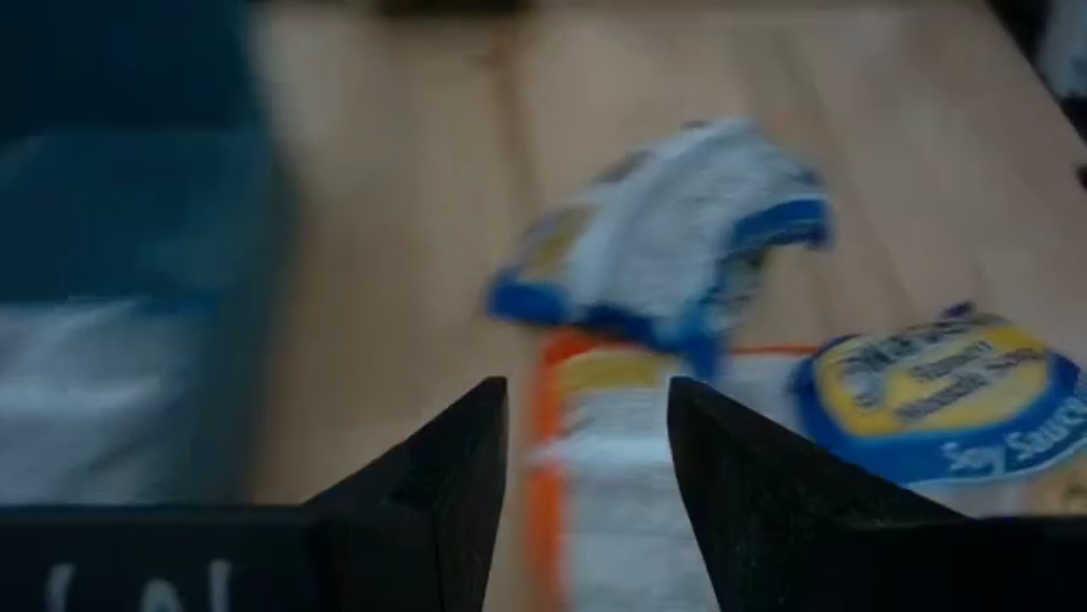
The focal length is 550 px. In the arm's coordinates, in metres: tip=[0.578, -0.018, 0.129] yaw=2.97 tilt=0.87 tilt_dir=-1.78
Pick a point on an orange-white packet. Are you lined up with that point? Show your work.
Orange-white packet: pixel (598, 509)
Going straight down, the gripper lands at: (569, 501)
Offset right in the picture ≈ 0.010 m
Offset up in the picture ≈ -0.002 m
Picture right, in the arm's axes = (cos(yaw), sin(yaw)) = (cos(2.97), sin(2.97)) = (-0.985, 0.171)
Picture up, in the arm's axes = (-sin(yaw), cos(yaw)) = (-0.171, -0.985)
Move = offset right × picture right + offset up × picture up = 0.010 × (-0.985, 0.171) + (-0.002) × (-0.171, -0.985) = (-0.010, 0.004) m
Goal = tip + move = (0.578, -0.018) + (-0.010, 0.004) = (0.568, -0.014) m
Length of the move = √((-0.010)² + 0.004²) = 0.011 m
Lined up (within 0.02 m)? 0.011 < 0.02, so yes
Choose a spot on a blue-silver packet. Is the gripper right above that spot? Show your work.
Blue-silver packet: pixel (681, 238)
Going straight down, the gripper lands at: (569, 501)
Offset right in the picture ≈ 0.040 m
Offset up in the picture ≈ 0.084 m
Picture right, in the arm's axes = (cos(yaw), sin(yaw)) = (cos(2.97), sin(2.97)) = (-0.985, 0.171)
Picture up, in the arm's axes = (-sin(yaw), cos(yaw)) = (-0.171, -0.985)
Move = offset right × picture right + offset up × picture up = 0.040 × (-0.985, 0.171) + 0.084 × (-0.171, -0.985) = (-0.054, -0.076) m
Goal = tip + move = (0.578, -0.018) + (-0.054, -0.076) = (0.524, -0.094) m
Length of the move = √((-0.054)² + (-0.076)²) = 0.093 m
Lined up (within 0.02 m)? 0.093 ≥ 0.02, so no
